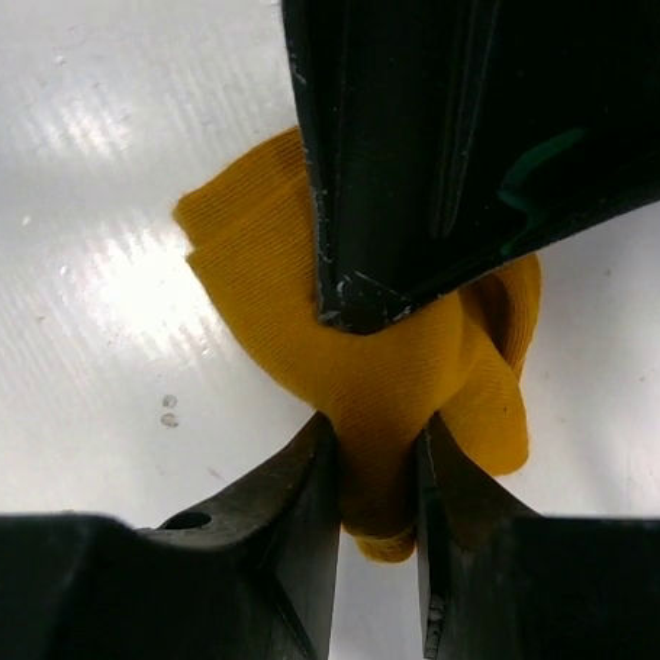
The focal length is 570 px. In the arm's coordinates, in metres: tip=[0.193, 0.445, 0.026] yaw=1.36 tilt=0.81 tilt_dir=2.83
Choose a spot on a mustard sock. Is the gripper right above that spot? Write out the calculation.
Mustard sock: at (450, 361)
Spot straight below the gripper: (378, 416)
Gap right in the image ≈ 0.014 m
Gap up in the image ≈ 0.016 m
Image right, in the arm's axes = (cos(yaw), sin(yaw)) = (cos(1.36), sin(1.36)) = (0.209, 0.978)
Image up, in the arm's axes = (-sin(yaw), cos(yaw)) = (-0.978, 0.209)
Move = gap right × image right + gap up × image up = 0.014 × (0.209, 0.978) + 0.016 × (-0.978, 0.209) = (-0.013, 0.017) m
Goal = tip + move = (0.193, 0.445) + (-0.013, 0.017) = (0.180, 0.462) m
Distance to move = √((-0.013)² + 0.017²) = 0.021 m
Lined up (within 0.02 m)? 0.021 ≥ 0.02, so no
